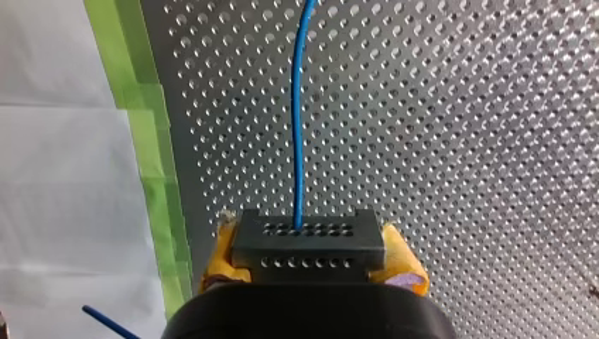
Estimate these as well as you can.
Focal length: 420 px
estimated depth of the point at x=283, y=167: 0.48 m
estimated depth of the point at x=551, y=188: 0.50 m
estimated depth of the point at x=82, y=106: 0.44 m
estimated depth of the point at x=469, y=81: 0.43 m
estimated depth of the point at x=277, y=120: 0.45 m
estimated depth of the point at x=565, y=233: 0.53 m
